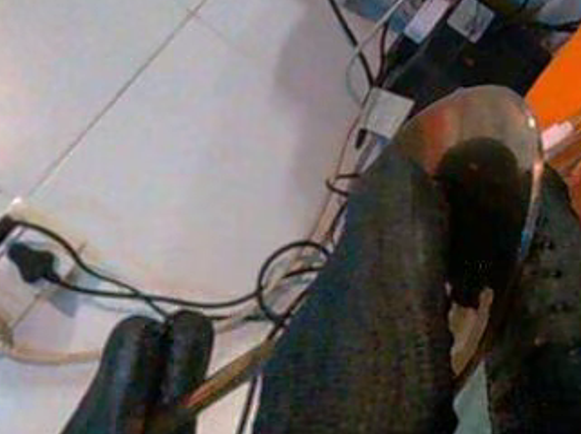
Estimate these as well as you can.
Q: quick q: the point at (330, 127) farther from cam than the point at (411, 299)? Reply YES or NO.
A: YES
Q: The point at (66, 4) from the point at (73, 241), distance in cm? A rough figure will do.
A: About 26 centimeters apart.
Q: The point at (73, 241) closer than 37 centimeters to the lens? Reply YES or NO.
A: NO
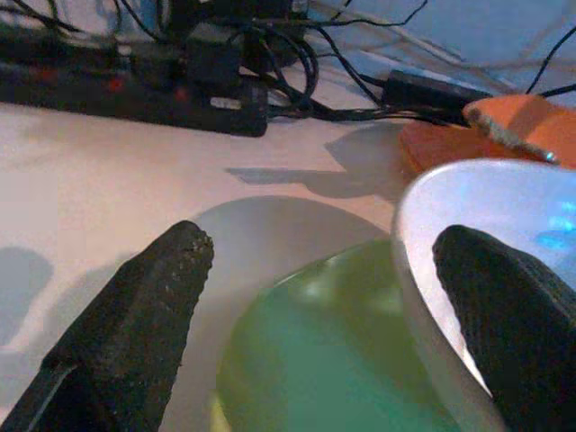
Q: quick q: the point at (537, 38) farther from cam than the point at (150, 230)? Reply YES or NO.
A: YES
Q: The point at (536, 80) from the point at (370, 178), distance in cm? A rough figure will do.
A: About 28 centimeters apart.
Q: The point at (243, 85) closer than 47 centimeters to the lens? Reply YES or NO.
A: YES
